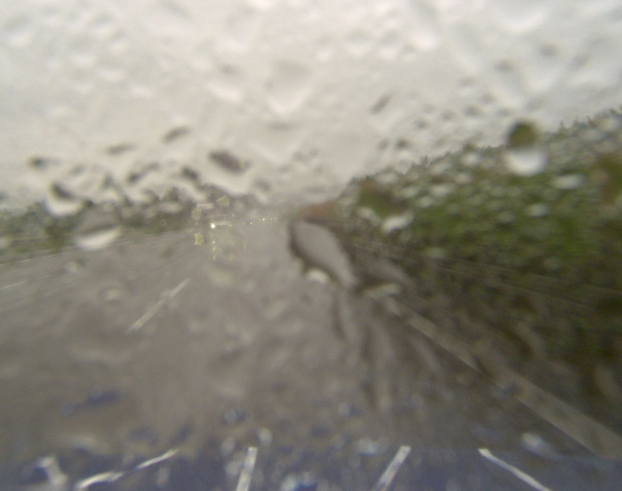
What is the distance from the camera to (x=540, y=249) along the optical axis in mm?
4909

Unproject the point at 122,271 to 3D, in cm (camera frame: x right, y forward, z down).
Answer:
(-603, 1358, 83)

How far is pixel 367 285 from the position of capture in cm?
1089

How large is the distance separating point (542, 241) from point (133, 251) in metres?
21.1

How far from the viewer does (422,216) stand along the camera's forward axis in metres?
9.10

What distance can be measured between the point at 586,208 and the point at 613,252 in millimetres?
489

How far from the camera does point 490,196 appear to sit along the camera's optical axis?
6.78 m

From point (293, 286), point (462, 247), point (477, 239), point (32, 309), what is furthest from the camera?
point (293, 286)

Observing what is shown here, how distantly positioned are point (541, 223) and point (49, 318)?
745 cm

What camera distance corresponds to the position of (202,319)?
6.79 m

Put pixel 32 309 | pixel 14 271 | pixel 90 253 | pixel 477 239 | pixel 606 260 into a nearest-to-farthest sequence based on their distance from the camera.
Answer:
pixel 606 260
pixel 477 239
pixel 32 309
pixel 14 271
pixel 90 253

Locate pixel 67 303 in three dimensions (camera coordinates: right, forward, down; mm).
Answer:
(-5080, 8803, 1210)

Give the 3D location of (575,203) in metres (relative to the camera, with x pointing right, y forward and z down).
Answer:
(2.61, 4.94, -0.44)

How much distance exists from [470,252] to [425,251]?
8.45 ft

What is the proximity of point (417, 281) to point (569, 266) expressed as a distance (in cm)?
501

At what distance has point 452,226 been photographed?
22.1 ft

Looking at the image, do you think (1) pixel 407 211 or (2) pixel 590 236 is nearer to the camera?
(2) pixel 590 236

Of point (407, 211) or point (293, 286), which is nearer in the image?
point (407, 211)

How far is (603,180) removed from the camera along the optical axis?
4.77 metres

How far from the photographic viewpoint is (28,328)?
6.66 m

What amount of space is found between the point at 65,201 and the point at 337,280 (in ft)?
225

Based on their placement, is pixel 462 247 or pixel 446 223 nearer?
pixel 462 247

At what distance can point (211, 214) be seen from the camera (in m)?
62.9
